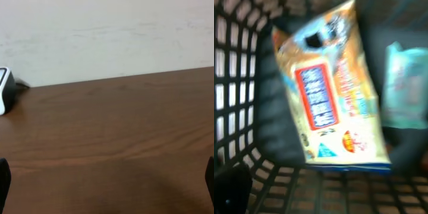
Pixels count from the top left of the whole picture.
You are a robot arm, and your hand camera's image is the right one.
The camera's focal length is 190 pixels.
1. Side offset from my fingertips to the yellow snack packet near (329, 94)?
left by 17 millimetres
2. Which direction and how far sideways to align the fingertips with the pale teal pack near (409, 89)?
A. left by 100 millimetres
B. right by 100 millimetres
B
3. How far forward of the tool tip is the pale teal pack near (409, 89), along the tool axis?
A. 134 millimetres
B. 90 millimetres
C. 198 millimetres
C
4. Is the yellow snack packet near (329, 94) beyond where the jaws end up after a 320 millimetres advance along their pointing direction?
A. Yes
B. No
B
